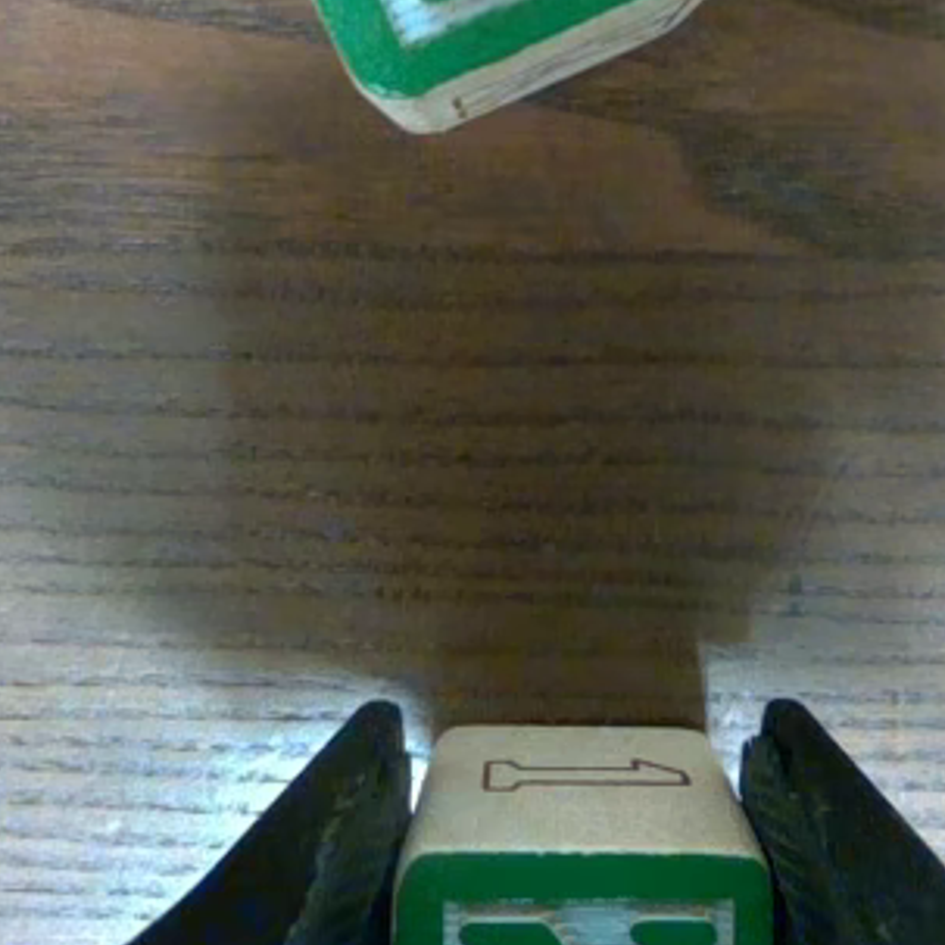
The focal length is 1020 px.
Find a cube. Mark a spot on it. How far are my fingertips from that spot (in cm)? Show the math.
Where the fingertips would meet: at (552, 765), depth ≈ 9.5 cm
Cube: at (578, 846), depth ≈ 7.6 cm
Forward = object depth - fingertip depth = 7.6 - 9.5 = -1.9 cm
Right of the fingertips ≈ 0.2 cm
Down from the fingertips ≈ -0.1 cm
Total distance = √(forward² + right² + down²) = √((-1.9)² + 0.2² + (-0.1)²) = 1.9 cm
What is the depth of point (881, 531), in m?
0.107
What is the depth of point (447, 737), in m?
0.099
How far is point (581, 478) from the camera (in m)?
0.103
